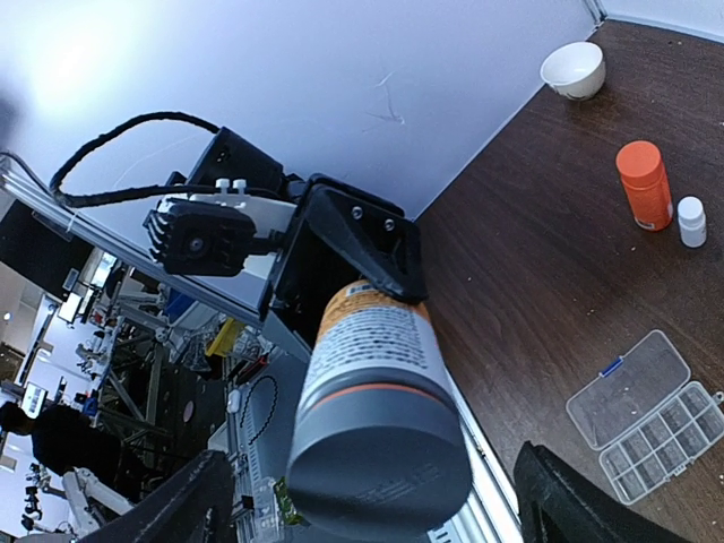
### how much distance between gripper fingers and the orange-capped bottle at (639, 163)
39.4 centimetres

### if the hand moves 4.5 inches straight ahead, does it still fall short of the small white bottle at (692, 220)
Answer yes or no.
Yes

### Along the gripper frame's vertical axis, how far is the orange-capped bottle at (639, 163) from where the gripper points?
5.9 centimetres up

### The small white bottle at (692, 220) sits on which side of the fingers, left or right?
Right

